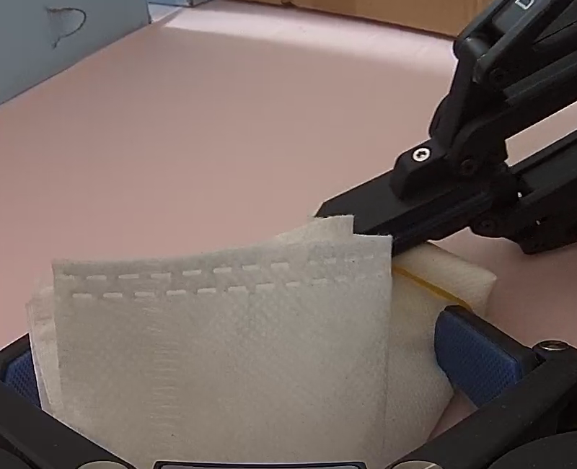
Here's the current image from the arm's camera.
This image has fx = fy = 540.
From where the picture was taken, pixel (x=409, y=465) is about 6 cm away.
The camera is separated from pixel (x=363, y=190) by 16 cm.
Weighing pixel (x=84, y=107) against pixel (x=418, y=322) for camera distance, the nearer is pixel (x=418, y=322).
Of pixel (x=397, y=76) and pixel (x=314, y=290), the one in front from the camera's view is pixel (x=314, y=290).
